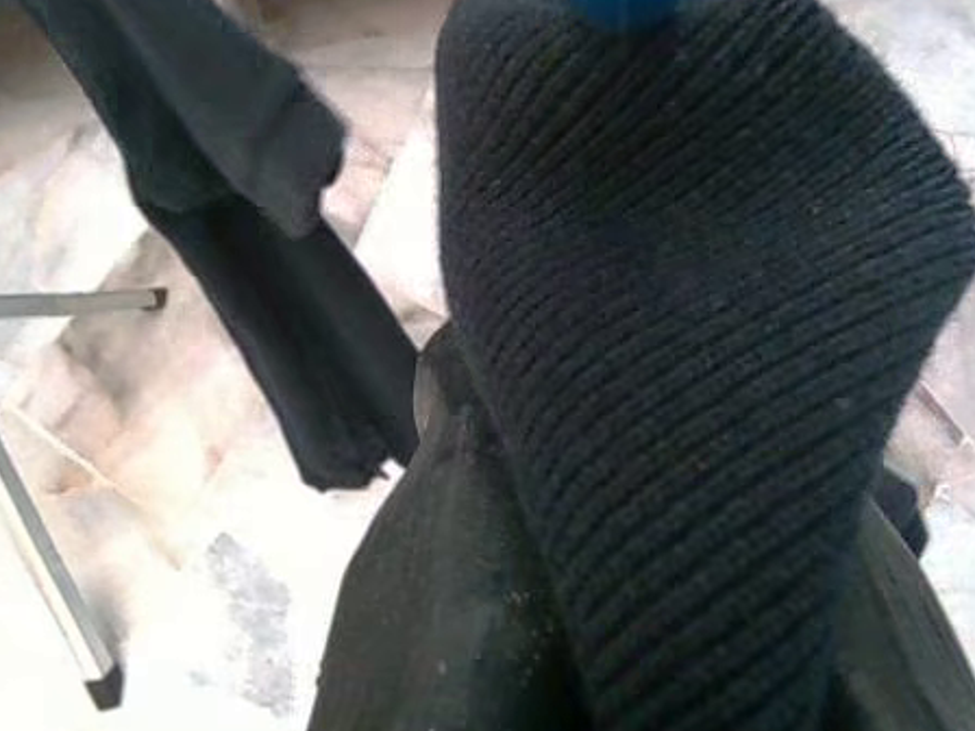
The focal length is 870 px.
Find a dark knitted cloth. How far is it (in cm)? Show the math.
Pixel: (712, 244)
Endpoints: (484, 395), (912, 382)
Size in the image = √((912 - 484)² + (395 - 382)²) = 428 px
Actual size ≈ 3.0 cm
Distance = focal length · actual size / size in the image = 870 · 3.0 / 428 = 6.1 cm
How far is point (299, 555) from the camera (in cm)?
82.1
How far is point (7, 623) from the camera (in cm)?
82.9
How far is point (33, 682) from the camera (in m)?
0.793
